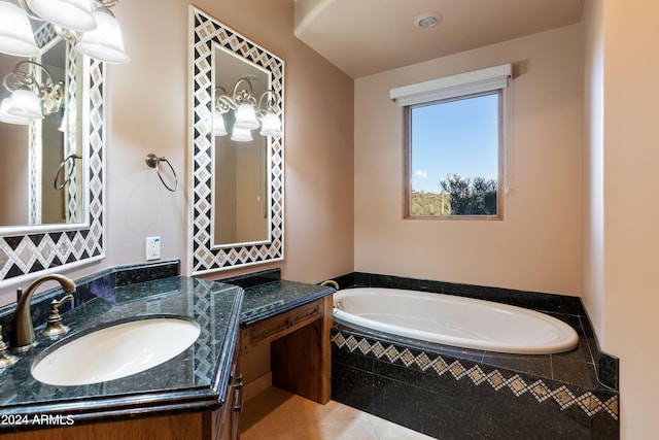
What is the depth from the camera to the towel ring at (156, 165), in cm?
160.4
